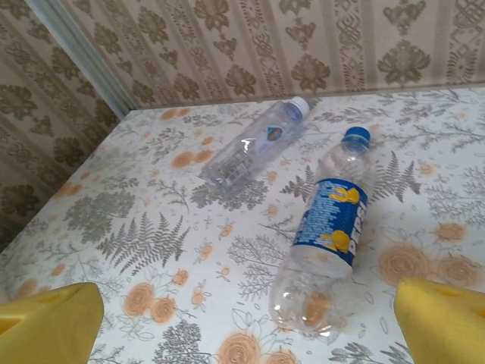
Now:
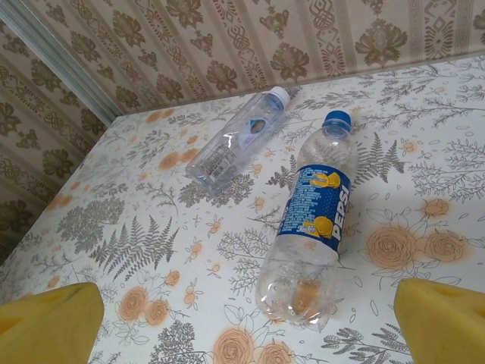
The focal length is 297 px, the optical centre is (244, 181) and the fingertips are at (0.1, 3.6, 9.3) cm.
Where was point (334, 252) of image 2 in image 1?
[349, 267]
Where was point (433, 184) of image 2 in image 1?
[449, 208]
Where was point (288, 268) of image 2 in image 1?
[304, 279]
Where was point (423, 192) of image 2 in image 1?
[438, 215]
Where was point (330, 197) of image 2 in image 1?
[348, 212]
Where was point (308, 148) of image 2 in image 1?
[326, 161]
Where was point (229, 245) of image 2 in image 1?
[239, 249]
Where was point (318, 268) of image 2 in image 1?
[331, 281]
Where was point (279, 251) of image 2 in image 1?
[294, 261]
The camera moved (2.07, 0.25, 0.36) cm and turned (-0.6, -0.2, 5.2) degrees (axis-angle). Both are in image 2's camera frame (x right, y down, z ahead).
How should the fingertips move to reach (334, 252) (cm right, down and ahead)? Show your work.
Same point in image 1: (349, 267)
Lens distortion: small
With the camera's turn undone = (349, 267) rotated by (0.6, 0.2, -5.2) degrees = (357, 254)
Shift in x = 357 - 334 = 23 px
Pixels from centre = 357 - 244 = 113 px
Depth = (focal length · move right - pixels from centre · move ahead) / shift = (297 · 2.07 - 113 · 0.36) / 23 = (614.79 - 40.68) / 23 = 574.11 / 23 = 25.0 cm
Right of the camera = (x - centre x) · depth / focal length = (334 - 244) · 25.0 / 297 = 7.6 cm
Down from the camera = (y - centre y) · depth / focal length = (252 - 181) · 25.0 / 297 = 6.0 cm
From the fingertips = (right, down, depth) - fingertips = (7.6, 6.0, 25.0) - (0.1, 3.6, 9.3) = (7.5, 2.4, 15.7) cm
Between the fingers? no
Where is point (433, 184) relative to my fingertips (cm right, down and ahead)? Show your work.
Same point in image 1: (449, 208)
Lens distortion: small
With the camera's turn undone = (449, 208) rotated by (0.6, 0.2, -5.2) degrees = (452, 186)
Shift in x = 452 - 433 = 19 px
Pixels from centre = 452 - 244 = 208 px
Depth = (focal length · move right - pixels from centre · move ahead) / shift = (297 · 2.07 - 208 · 0.36) / 19 = (614.79 - 74.88) / 19 = 539.91 / 19 = 28.4 cm
Right of the camera ≈ 18.3 cm
Down from the camera ≈ 0.3 cm
From the fingertips = (right, down, depth) - fingertips = (18.3, 0.3, 28.4) - (0.1, 3.6, 9.3) = (18.2, -3.3, 19.1) cm
Between the fingers? no
